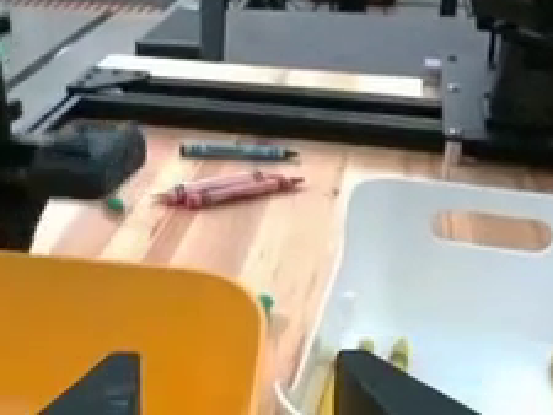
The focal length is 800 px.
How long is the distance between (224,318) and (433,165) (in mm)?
347

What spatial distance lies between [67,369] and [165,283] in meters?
0.064

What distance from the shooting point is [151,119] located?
682mm

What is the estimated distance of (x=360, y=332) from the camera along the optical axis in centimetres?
41.1

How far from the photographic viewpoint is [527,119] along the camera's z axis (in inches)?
25.15

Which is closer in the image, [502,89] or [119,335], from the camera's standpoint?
[119,335]

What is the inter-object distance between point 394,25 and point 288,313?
1.217 m

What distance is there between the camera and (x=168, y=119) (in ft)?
2.228

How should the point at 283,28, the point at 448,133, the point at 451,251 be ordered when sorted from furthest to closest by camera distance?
the point at 283,28 → the point at 448,133 → the point at 451,251

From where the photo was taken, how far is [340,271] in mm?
378

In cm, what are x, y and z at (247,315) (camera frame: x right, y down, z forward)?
(-1.3, 4.3, 31.5)

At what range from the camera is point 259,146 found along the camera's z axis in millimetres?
631

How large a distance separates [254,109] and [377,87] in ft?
0.477

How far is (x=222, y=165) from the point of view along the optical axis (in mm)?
617

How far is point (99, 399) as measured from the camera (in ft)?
0.277

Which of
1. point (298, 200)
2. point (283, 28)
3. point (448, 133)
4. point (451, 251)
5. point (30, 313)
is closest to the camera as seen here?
point (30, 313)

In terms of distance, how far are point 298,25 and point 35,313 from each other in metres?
1.338

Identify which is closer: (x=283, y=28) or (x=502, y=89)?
(x=502, y=89)

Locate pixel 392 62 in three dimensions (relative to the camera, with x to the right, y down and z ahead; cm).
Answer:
(20.7, -26.7, 153.6)

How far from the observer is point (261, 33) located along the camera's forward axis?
1627mm

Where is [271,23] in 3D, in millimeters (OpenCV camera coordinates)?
(-16, -366, 1627)

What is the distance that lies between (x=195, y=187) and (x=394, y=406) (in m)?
0.485

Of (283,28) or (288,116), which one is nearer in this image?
(288,116)
